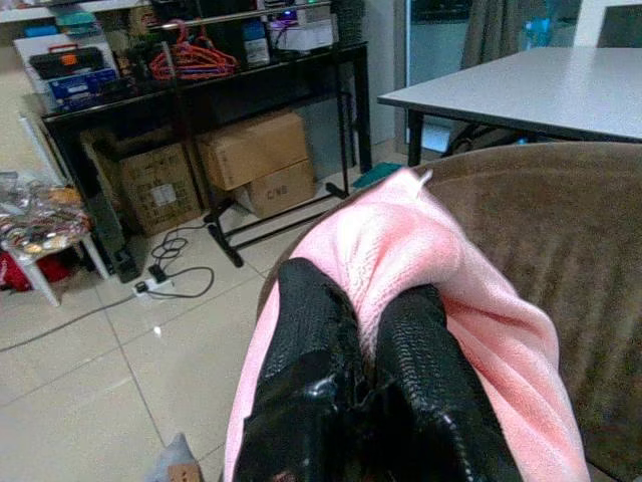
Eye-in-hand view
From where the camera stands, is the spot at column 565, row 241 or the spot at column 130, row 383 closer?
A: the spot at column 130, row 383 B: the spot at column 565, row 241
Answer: B: the spot at column 565, row 241
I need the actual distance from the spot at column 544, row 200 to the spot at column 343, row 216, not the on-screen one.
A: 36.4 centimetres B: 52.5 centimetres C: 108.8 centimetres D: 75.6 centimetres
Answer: B: 52.5 centimetres
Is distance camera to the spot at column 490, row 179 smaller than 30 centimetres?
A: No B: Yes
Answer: A: No
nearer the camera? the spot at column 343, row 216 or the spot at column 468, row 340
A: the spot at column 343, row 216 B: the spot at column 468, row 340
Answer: A: the spot at column 343, row 216
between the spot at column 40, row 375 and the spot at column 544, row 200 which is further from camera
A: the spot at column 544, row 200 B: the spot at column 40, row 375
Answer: B: the spot at column 40, row 375
